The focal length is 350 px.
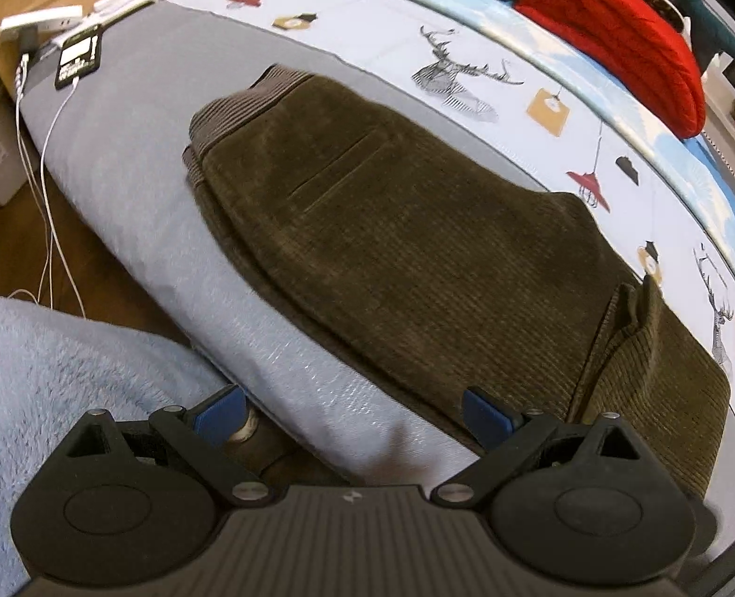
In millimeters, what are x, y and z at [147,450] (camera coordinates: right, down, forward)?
(-63, 44, 78)

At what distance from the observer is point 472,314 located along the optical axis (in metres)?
0.27

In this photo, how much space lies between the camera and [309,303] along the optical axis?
22.2 centimetres

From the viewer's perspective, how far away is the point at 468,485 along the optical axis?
0.06m

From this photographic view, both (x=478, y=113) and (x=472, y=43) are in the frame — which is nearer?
(x=478, y=113)

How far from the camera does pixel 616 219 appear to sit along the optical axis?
0.38 m

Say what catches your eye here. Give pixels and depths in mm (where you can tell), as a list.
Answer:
- fluffy light-blue fabric (60, 367)
- phone (78, 61)
- grey sheet (143, 169): 272 mm

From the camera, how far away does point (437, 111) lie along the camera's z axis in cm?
36.8

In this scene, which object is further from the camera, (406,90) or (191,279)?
(406,90)

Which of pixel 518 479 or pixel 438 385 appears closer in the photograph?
pixel 518 479

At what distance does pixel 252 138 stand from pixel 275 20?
0.35m

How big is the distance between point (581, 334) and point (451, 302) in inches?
5.53

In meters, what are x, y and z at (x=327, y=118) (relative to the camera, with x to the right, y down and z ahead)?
(-0.032, -0.147, 0.256)

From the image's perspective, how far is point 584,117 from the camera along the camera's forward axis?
45.8 cm

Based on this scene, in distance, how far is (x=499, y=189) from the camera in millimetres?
303

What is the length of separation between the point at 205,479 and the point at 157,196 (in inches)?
11.32

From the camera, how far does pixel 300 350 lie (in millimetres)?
240

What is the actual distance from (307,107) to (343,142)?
0.04m
